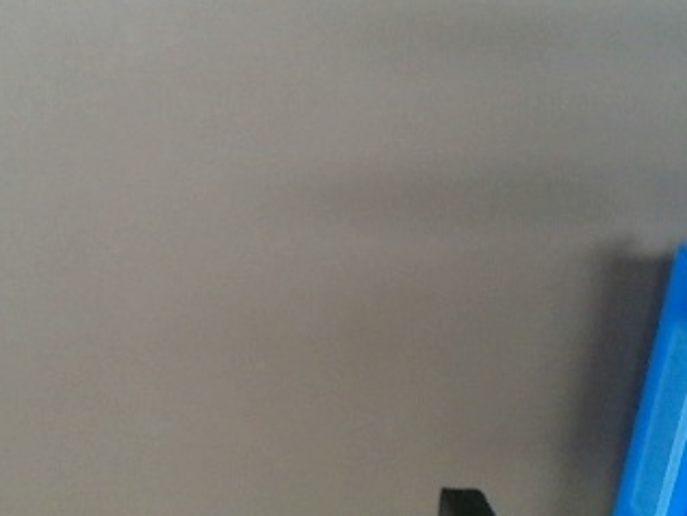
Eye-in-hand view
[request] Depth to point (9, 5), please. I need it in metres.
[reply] 0.487 m.
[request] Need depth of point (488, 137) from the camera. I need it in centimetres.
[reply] 54.7 cm.
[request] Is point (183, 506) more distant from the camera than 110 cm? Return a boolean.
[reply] False
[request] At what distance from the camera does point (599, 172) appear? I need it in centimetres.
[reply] 56.1 cm.
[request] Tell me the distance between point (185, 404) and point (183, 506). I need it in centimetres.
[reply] 8.6 cm.
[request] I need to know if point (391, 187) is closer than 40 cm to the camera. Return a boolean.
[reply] False
